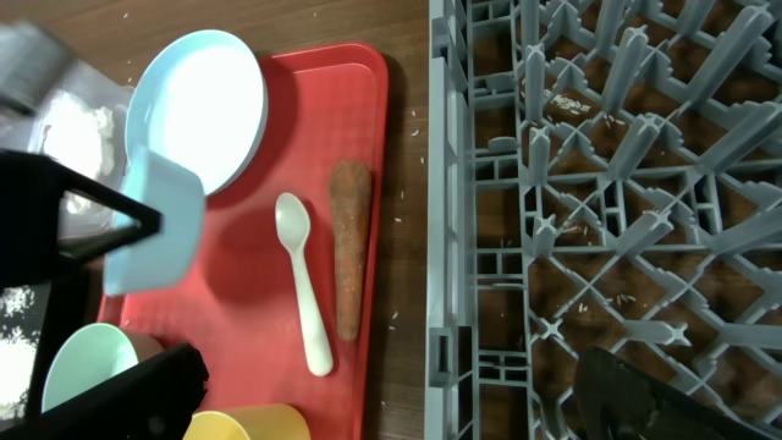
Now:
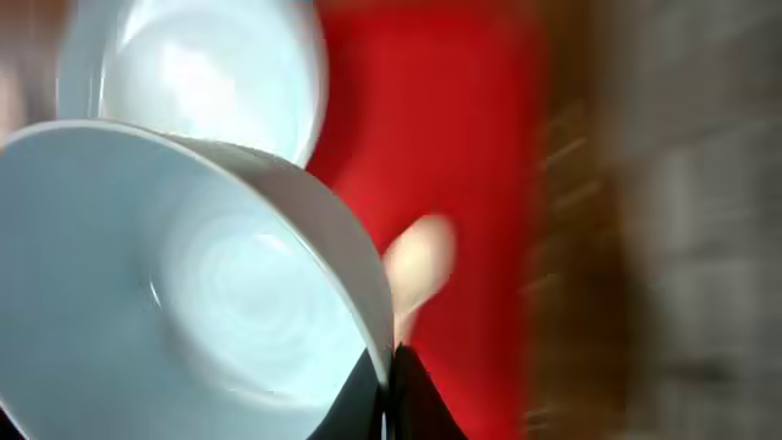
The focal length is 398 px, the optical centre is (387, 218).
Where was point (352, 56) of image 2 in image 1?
[290, 92]
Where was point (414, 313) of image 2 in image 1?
[308, 245]
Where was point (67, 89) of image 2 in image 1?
[133, 119]
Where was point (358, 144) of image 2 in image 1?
[288, 142]
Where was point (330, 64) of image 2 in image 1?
[277, 97]
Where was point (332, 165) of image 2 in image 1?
[272, 155]
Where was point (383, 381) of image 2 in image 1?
on the gripper
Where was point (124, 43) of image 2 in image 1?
[168, 93]
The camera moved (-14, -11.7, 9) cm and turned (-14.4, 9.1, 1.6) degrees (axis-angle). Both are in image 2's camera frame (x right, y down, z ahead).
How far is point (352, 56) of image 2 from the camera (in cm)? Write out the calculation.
Match in image 1: (290, 92)
Lens distortion: small
With the camera's turn undone = (290, 92) rotated by (14.4, -9.1, -1.6) degrees = (196, -38)
Shift in x = 196 - 352 = -156 px
Pixels from centre = 196 - 387 = -191 px
Depth = (focal length · move right - pixels from centre · move ahead) / shift = (398 · (-14) - (-191) · 9) / (-156) = (-5572 - (-1719)) / (-156) = -3853 / (-156) = 24.7 cm
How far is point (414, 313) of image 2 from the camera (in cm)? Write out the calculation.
Match in image 1: (308, 245)
Lens distortion: small
With the camera's turn undone = (308, 245) rotated by (14.4, -9.1, -1.6) degrees = (237, 146)
Shift in x = 237 - 414 = -177 px
Pixels from centre = 237 - 387 = -150 px
Depth = (focal length · move right - pixels from centre · move ahead) / shift = (398 · (-14) - (-150) · 9) / (-177) = (-5572 - (-1350)) / (-177) = -4222 / (-177) = 23.9 cm
